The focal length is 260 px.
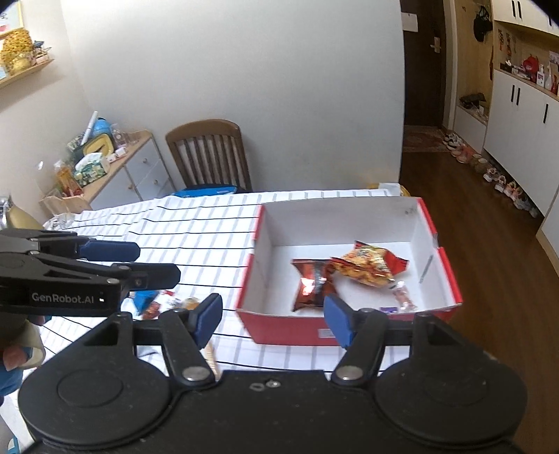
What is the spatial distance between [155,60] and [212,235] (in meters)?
1.004

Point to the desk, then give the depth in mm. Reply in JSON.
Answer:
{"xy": [196, 240], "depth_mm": 566}

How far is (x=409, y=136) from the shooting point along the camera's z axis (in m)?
2.330

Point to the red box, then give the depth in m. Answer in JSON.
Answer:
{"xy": [279, 328], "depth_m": 0.315}

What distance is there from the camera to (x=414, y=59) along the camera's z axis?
1.930m

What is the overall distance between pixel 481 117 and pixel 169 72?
254.6 centimetres

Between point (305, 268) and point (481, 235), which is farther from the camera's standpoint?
point (481, 235)

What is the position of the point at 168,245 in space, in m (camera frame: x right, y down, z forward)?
(-0.247, 0.016, 0.573)

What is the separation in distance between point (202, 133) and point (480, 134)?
2.405 m

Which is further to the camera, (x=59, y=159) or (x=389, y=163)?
(x=389, y=163)

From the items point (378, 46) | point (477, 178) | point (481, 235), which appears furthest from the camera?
point (477, 178)

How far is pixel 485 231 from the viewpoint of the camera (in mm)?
1336

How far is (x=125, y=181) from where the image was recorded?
1015 millimetres

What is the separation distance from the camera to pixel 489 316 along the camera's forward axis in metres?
0.957

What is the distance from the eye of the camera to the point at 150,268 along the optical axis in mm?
152

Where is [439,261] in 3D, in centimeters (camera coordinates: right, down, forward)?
(22.7, 3.1, 30.6)

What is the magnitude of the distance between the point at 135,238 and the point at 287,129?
880mm

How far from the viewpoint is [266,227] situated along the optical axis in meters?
0.459

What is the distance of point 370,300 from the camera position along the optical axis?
38.9 cm
